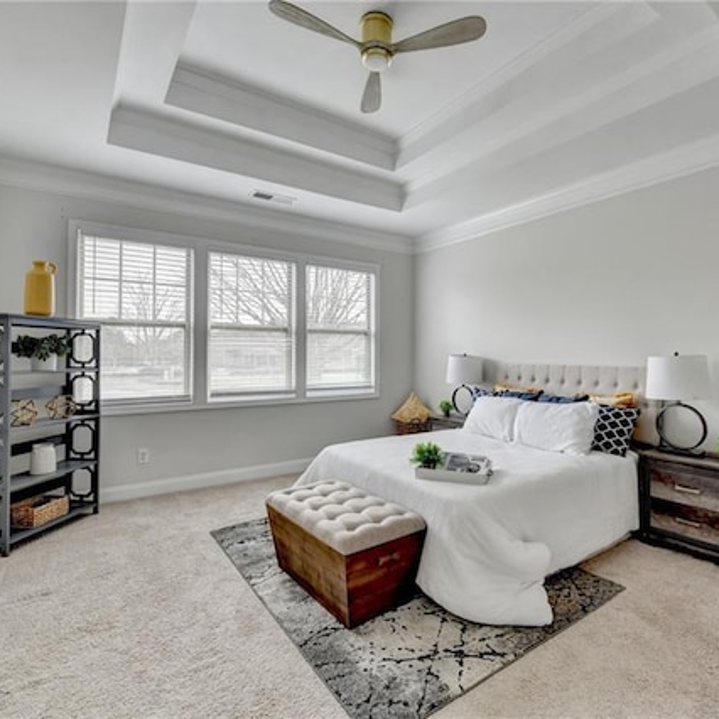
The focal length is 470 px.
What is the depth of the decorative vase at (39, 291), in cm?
327.1
